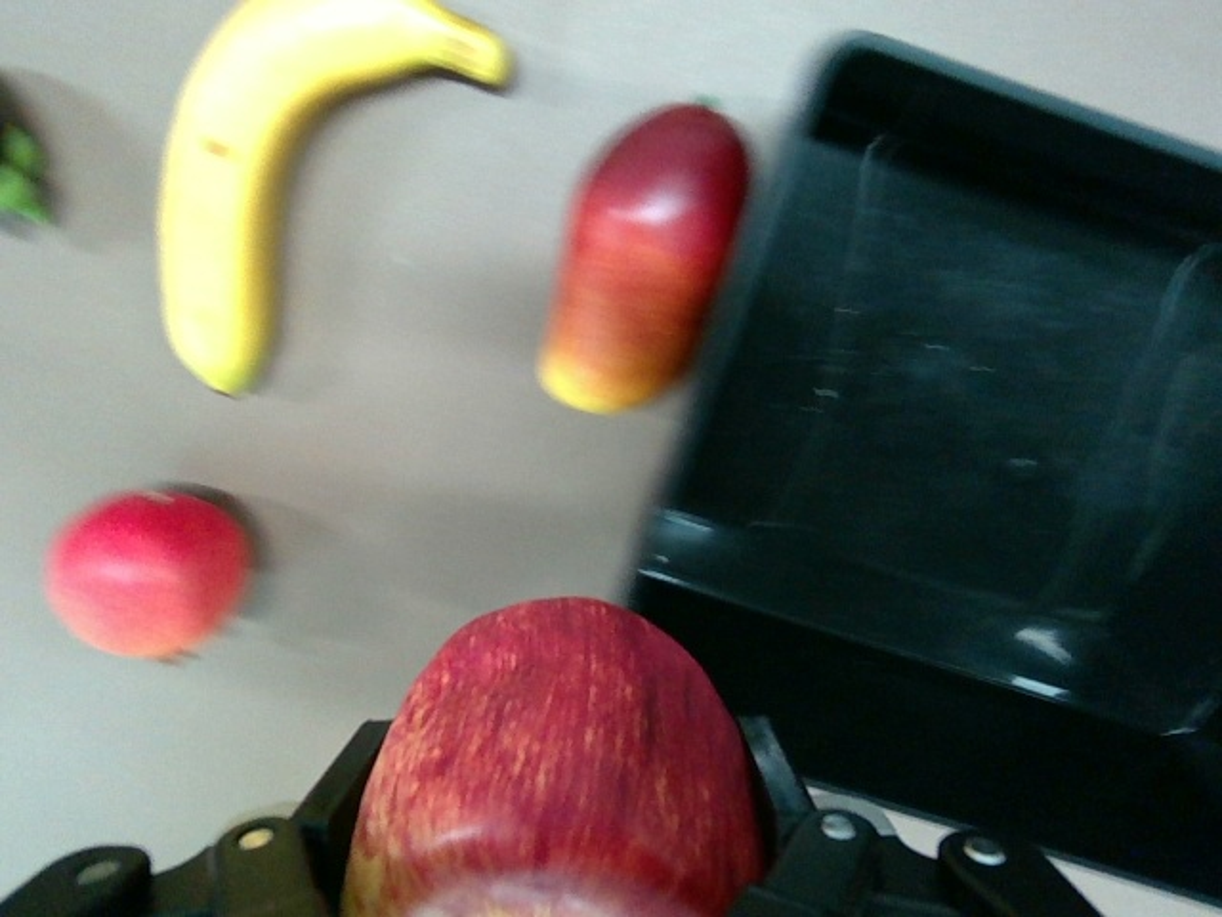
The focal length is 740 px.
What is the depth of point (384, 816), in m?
0.111
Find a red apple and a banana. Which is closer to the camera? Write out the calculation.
Red apple: pixel (146, 572), depth ≈ 32.0 cm
Banana: pixel (281, 58), depth ≈ 26.0 cm
Compare the depths: 26.0 < 32.0
Closer to the camera: banana
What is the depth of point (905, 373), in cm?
31.8
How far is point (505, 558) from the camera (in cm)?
37.2
